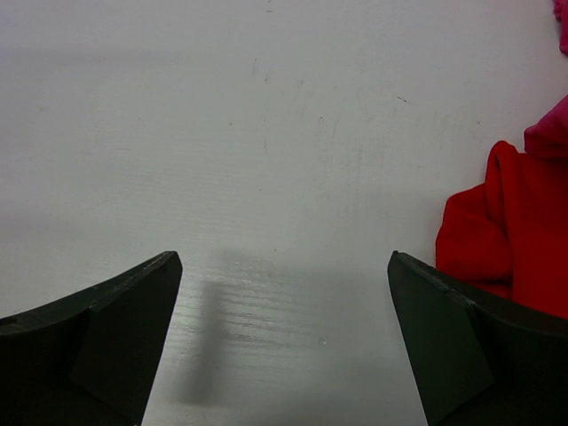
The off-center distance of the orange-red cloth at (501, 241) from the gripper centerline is 10.1 centimetres to the right.
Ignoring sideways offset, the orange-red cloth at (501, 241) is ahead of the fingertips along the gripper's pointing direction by 1.2 centimetres.
